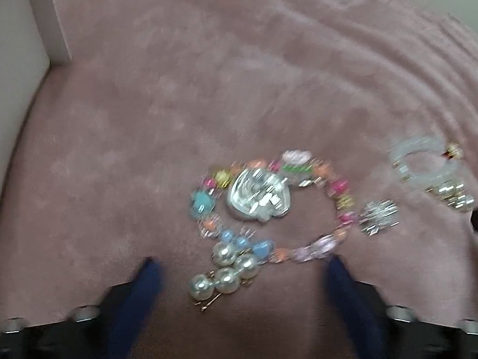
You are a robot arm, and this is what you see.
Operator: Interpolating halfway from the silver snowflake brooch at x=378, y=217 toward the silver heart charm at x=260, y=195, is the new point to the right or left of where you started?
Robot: left
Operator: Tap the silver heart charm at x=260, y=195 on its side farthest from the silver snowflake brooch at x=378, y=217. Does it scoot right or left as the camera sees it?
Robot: right
